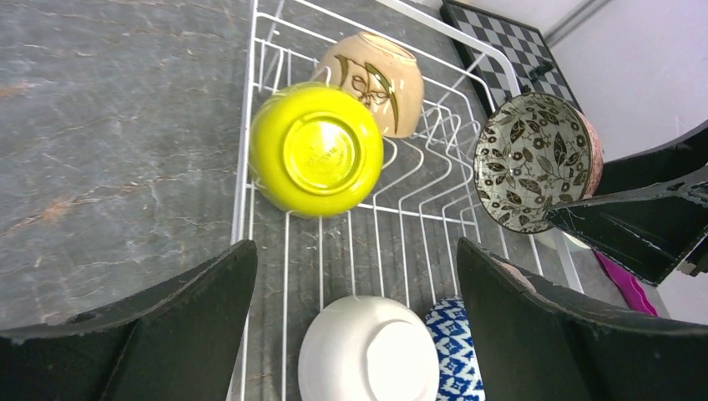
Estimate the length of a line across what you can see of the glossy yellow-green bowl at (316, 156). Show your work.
Real size: about 9.9 cm
Edges: (313, 217), (319, 82)
Size in the image = sqrt((319 - 313)^2 + (217 - 82)^2) = 135 px
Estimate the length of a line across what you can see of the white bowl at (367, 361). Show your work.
Real size: about 9.7 cm
Edges: (300, 348), (434, 348)
Size in the image = 434 - 300 = 134 px
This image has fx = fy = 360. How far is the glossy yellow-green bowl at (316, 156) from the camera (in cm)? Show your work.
Depth = focal length * real size / size in the image = 360 * 9.9 / 135 = 26.4 cm
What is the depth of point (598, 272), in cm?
55.9
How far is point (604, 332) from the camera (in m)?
0.060
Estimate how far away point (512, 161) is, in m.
0.348
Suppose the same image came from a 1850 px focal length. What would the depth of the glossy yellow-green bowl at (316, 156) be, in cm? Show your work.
Depth = focal length * real size / size in the image = 1850 * 9.9 / 135 = 135.7 cm
